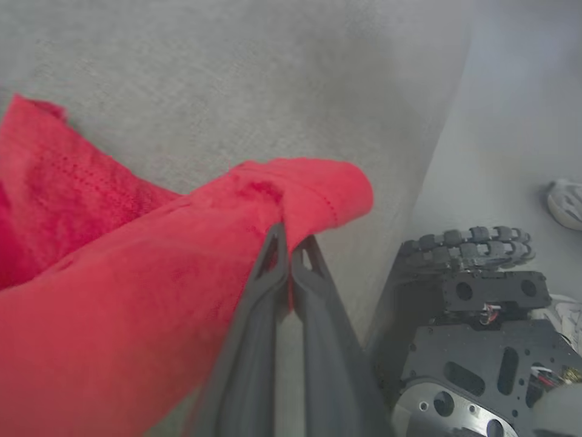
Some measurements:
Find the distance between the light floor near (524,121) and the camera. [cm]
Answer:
55.4
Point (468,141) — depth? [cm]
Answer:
50.9
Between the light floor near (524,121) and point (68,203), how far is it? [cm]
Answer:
72.6
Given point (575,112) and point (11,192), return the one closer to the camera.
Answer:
point (11,192)
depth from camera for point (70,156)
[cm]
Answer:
17.0
